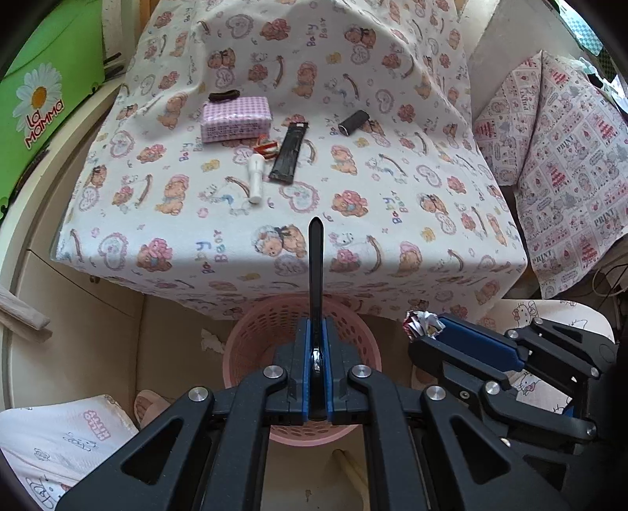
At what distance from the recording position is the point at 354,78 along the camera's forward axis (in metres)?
0.235

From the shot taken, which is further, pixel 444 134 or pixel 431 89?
pixel 444 134

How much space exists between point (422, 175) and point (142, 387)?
0.706 m

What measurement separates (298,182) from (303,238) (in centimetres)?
6.0

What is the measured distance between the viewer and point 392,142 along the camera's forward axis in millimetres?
273

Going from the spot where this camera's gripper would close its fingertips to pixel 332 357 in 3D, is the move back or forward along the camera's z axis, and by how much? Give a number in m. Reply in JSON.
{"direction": "back", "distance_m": 0.045}

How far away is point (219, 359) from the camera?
0.506 meters

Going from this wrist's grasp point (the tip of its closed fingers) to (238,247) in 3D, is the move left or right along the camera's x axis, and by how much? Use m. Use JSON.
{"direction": "left", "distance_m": 0.053}

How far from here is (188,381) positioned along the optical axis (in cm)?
46.3

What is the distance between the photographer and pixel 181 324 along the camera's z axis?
51.9cm

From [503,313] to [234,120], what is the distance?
46.1cm

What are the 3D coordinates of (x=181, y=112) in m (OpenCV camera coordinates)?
(-0.152, -0.173, 0.209)

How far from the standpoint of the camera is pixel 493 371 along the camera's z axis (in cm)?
7.4

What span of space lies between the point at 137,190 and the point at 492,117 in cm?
68.4

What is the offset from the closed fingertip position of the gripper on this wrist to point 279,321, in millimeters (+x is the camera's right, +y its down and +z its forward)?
(-63, 80, 325)

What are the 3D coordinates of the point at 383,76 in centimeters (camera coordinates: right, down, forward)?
(9.2, -24.2, 23.4)

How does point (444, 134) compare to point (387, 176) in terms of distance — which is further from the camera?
point (444, 134)

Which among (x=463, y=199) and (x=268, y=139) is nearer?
(x=268, y=139)

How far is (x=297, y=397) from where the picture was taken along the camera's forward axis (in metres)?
0.070

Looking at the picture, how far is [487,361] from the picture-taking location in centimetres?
9.5

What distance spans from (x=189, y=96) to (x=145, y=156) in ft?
0.282

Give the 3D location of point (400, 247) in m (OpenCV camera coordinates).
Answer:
(0.074, -0.013, 0.195)

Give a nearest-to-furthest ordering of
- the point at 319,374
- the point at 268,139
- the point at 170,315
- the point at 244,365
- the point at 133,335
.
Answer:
the point at 319,374, the point at 268,139, the point at 244,365, the point at 133,335, the point at 170,315

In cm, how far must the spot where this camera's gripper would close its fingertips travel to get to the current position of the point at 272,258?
6.3

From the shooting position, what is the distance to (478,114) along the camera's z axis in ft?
1.333

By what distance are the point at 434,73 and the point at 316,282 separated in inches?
16.35

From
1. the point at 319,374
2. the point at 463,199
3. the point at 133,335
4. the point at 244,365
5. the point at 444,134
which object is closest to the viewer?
the point at 319,374
